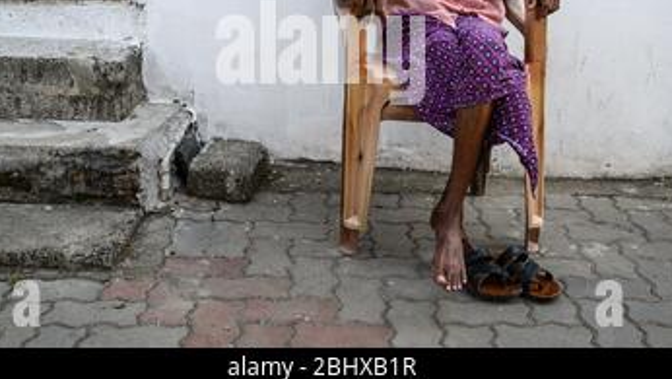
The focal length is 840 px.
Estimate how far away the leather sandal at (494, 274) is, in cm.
276.8
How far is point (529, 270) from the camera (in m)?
2.787
